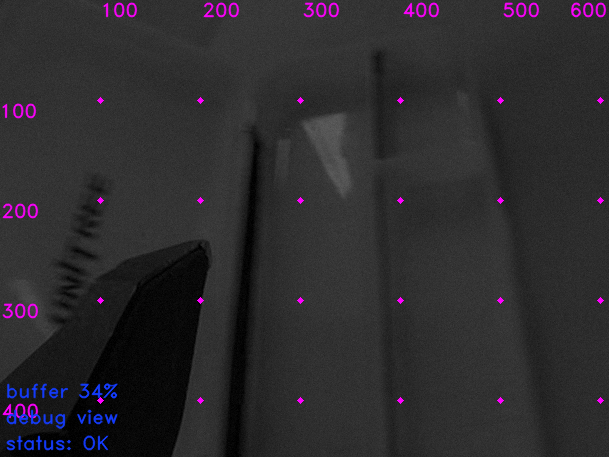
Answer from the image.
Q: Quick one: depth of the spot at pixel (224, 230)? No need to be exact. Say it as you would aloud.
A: One hundred ninety-nine millimetres.
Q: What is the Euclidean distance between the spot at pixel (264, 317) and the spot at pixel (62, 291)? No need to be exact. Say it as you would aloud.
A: Fifty-seven millimetres.
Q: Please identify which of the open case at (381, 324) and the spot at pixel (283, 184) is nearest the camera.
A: The open case at (381, 324).
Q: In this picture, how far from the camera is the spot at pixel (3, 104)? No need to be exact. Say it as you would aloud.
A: One hundred ninety-two millimetres.
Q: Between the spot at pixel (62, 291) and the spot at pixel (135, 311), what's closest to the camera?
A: The spot at pixel (135, 311).
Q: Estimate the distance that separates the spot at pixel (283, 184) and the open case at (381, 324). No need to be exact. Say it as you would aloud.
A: Sixty-six millimetres.
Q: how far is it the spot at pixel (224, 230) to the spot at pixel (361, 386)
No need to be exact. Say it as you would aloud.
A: Sixty-seven millimetres.
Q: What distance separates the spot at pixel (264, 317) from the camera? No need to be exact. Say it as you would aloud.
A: One hundred eighty-nine millimetres.
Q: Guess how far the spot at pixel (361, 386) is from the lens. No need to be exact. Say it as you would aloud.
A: One hundred sixty-six millimetres.
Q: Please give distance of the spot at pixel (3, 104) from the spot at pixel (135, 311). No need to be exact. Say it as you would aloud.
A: One hundred forty-three millimetres.
